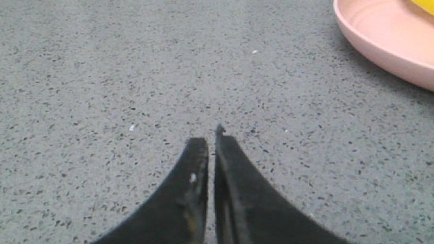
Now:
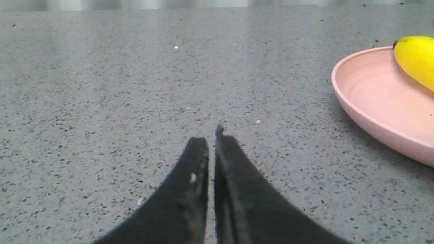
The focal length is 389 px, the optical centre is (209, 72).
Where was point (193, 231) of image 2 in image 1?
on the gripper
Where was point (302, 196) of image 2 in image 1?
[299, 121]
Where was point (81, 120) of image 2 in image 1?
[69, 50]
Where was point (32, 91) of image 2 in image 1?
[17, 23]
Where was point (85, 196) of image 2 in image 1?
[76, 123]
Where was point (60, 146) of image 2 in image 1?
[48, 75]
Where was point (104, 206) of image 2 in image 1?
[96, 132]
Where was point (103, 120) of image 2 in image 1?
[93, 50]
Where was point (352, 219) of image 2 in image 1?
[350, 142]
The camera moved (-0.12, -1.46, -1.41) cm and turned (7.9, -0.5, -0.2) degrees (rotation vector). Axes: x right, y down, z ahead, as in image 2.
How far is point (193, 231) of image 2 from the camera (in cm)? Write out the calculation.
Same point in image 1: it moves with the camera, so can't triangulate
Depth ≈ 6.5 cm
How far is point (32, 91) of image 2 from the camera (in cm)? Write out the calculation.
Same point in image 1: (17, 23)
Lens distortion: small
With the camera's turn undone = (17, 23) rotated by (-7.9, 0.5, 0.2) degrees = (23, 76)
Shift in y = 76 − 91 = -15 px
Pixels from centre = 76 − 72 = 4 px
Depth = (focal length × move down − pixels from centre × move ahead) ÷ shift = (389 × (-1.46) − 4 × (-1.41)) ÷ (-15) = (-567.94 − (-5.64)) ÷ (-15) = -562.3 ÷ (-15) = 37.5 cm
